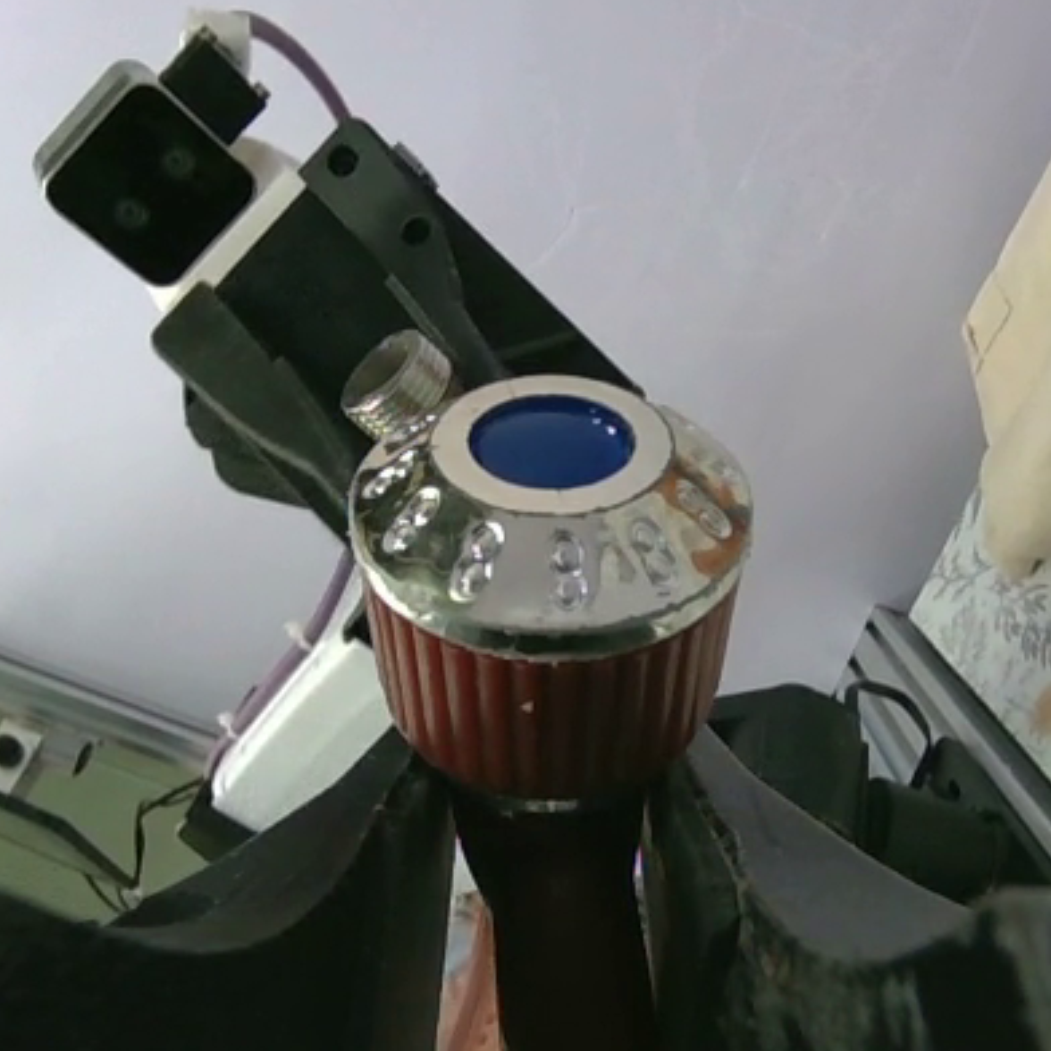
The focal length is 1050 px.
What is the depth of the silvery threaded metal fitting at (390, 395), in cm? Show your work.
Real span ≈ 2.0 cm
Opposite edges: (359, 426), (437, 349)
Apparent span = √((437 − 359)² + (426 − 349)²) = 110 px
Distance from the camera = focal length × real span / apparent span = 1050 × 2.0 / 110 = 19.1 cm
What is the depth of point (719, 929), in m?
0.07
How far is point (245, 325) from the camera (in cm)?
25.8
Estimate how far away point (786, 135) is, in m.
0.68
